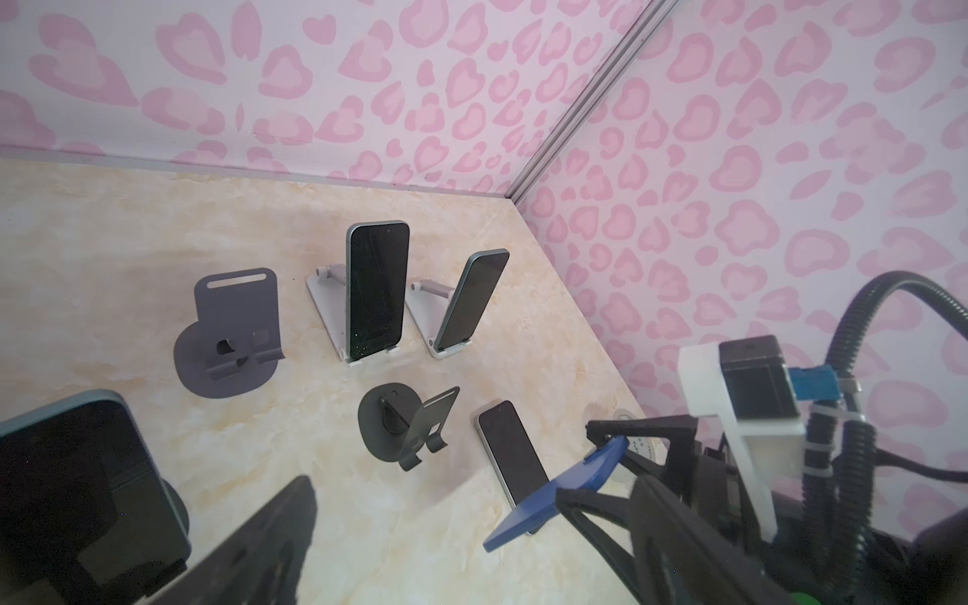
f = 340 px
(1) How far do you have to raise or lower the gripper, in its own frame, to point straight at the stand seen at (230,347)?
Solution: down 3.0 inches
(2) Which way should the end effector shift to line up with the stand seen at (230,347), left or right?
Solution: left
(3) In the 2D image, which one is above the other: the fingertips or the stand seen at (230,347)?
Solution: the stand seen at (230,347)
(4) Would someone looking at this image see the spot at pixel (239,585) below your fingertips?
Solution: yes
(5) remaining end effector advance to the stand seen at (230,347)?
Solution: 7.2 inches
